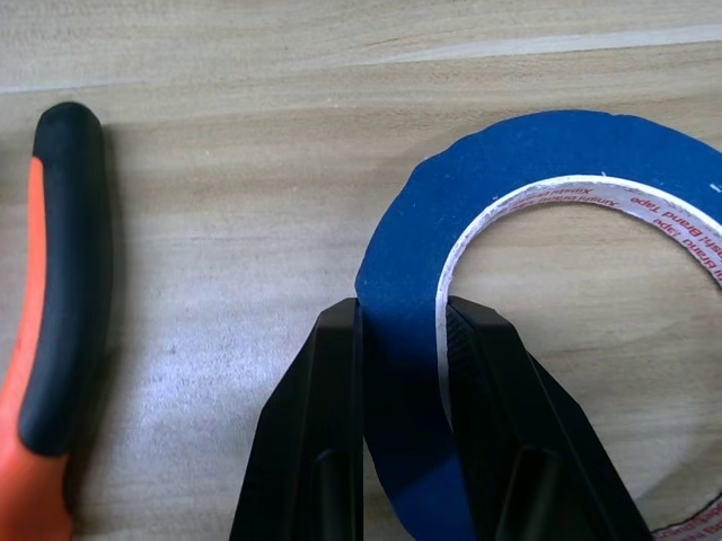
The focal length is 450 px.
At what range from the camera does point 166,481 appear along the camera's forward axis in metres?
0.099

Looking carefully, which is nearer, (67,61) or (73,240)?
(73,240)

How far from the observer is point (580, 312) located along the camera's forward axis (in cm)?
11.1

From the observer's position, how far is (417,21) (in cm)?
13.0

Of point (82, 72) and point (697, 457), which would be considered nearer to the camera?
point (697, 457)

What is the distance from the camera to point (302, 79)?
0.412ft

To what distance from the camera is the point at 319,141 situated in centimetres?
12.1

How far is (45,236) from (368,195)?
0.076 meters

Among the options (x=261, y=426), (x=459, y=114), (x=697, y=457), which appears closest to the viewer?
(x=261, y=426)

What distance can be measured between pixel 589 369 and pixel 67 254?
0.125m

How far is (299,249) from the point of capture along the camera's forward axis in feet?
0.374

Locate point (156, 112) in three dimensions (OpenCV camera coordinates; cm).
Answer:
(-5.6, -4.4, 12.3)

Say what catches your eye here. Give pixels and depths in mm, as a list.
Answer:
- blue tape roll (540, 214): 113 mm

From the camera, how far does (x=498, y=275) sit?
0.373 feet

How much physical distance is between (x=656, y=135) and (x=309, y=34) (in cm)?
9.6

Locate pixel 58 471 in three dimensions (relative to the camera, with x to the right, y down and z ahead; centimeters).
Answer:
(-6.3, 4.3, 9.3)

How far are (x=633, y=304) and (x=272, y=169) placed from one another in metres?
0.100

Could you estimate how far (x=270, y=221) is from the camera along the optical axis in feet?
0.379
